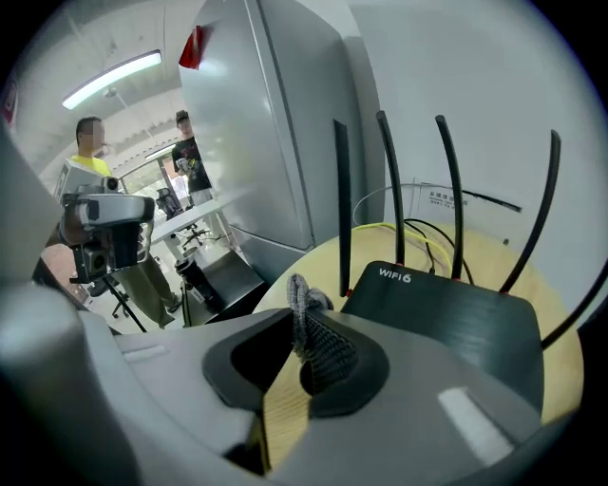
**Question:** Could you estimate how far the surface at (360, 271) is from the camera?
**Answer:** About 22.6 cm from the camera.

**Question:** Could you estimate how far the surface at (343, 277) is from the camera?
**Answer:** About 16.1 cm from the camera.

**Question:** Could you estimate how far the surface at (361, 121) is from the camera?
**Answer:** About 49.1 cm from the camera.

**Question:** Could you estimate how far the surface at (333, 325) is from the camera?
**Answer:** About 7.6 cm from the camera.

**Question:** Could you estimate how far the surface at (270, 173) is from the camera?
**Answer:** About 29.1 cm from the camera.

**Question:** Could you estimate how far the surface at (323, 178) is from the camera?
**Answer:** About 37.4 cm from the camera.

